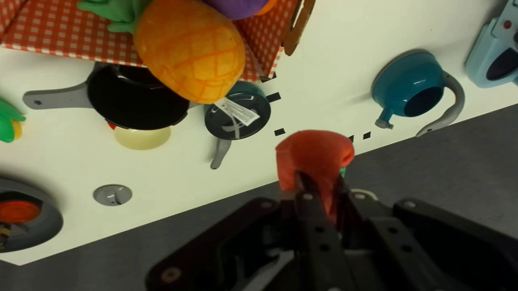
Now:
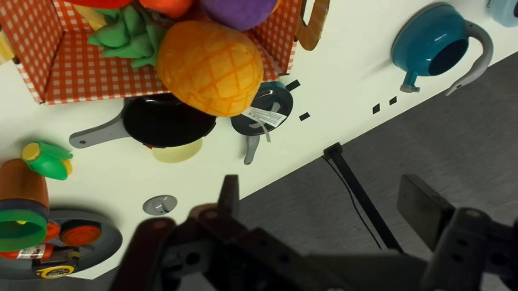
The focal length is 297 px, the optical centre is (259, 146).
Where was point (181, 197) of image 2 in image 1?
[137, 191]
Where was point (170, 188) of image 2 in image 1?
[126, 178]
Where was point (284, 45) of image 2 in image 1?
[270, 48]
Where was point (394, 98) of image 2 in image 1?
[368, 133]
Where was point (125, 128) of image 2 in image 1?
[88, 97]
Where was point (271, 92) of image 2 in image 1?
[251, 98]
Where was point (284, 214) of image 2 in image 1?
hidden
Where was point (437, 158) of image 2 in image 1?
hidden
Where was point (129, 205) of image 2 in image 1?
[78, 188]
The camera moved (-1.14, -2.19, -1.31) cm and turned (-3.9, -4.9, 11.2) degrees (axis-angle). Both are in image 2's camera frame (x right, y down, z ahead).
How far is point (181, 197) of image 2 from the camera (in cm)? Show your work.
In image 1: (137, 191)
Lens distortion: small
Corrected for the turn = (137, 191) rotated by (3.9, 4.9, -11.2) degrees = (175, 189)
Disparity in y = 189 − 197 = -8 px, too small to triangulate
Estimated depth ≈ 68.9 cm
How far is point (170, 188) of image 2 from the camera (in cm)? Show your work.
In image 1: (126, 178)
Lens distortion: small
Corrected for the turn = (126, 178) rotated by (3.9, 4.9, -11.2) degrees = (163, 179)
Disparity in y = 179 − 188 = -9 px, too small to triangulate
Estimated depth ≈ 64.2 cm
